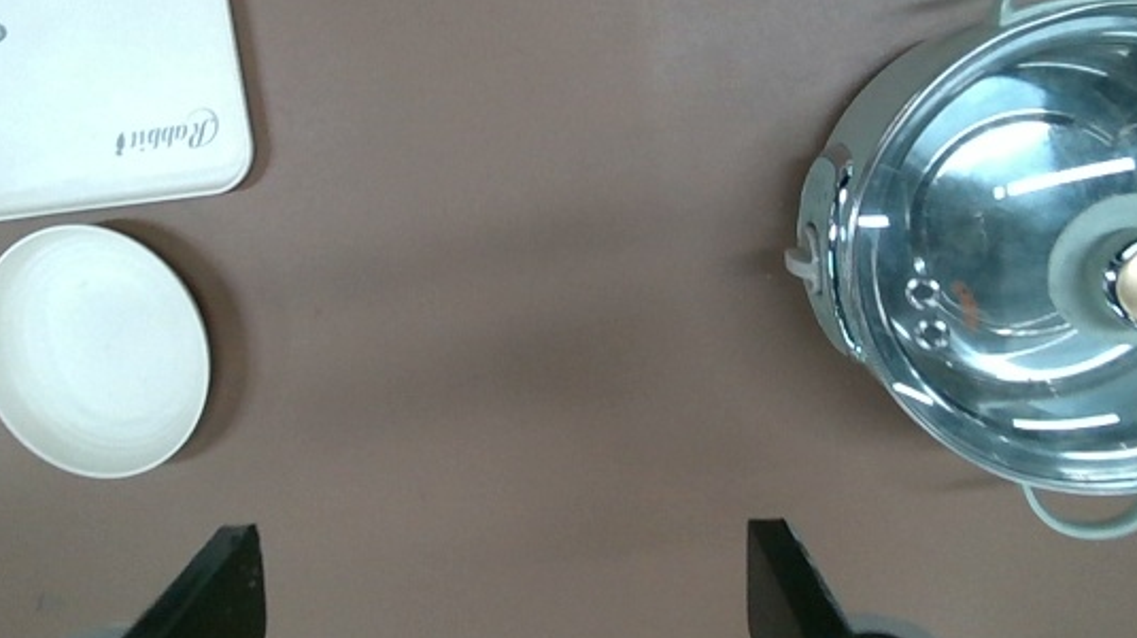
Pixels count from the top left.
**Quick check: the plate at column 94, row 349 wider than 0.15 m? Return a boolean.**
true

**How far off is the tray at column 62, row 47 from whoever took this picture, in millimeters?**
603 mm

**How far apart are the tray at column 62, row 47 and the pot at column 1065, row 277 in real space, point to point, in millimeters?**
660 mm

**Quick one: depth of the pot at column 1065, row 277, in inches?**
14.5 in

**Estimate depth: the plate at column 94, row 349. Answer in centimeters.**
64.2 cm

